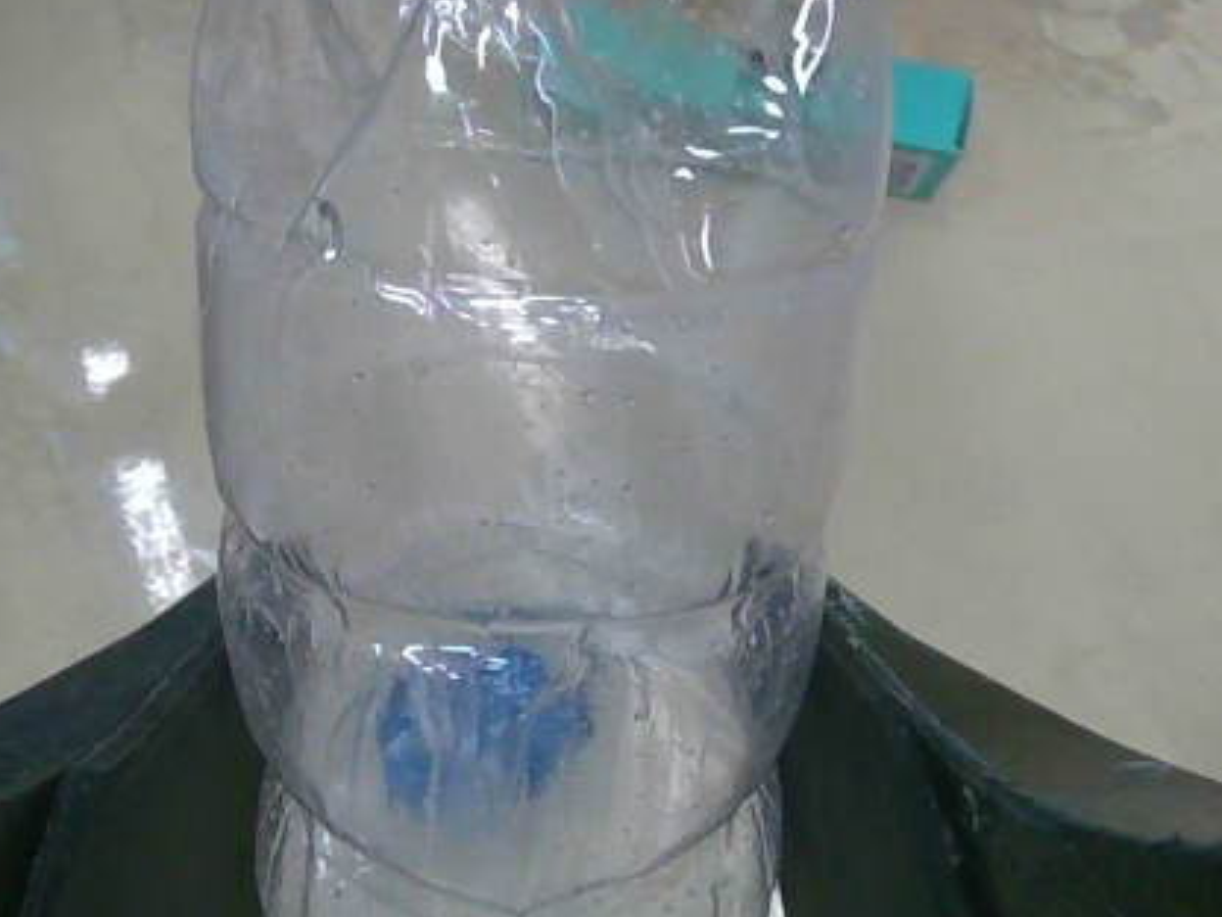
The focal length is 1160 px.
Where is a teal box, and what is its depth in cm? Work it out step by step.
Position in the image: (932, 92)
Edge pixels: (926, 199), (933, 67)
Span in pixels = sqrt((933 - 926)^2 + (199 - 67)^2) = 132 px
Actual span ≈ 5.8 cm
Distance = focal length * actual span / span in pixels = 1160 * 5.8 / 132 = 51.0 cm
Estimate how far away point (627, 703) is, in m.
0.08
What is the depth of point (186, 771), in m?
0.09
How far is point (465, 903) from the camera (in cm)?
8.7
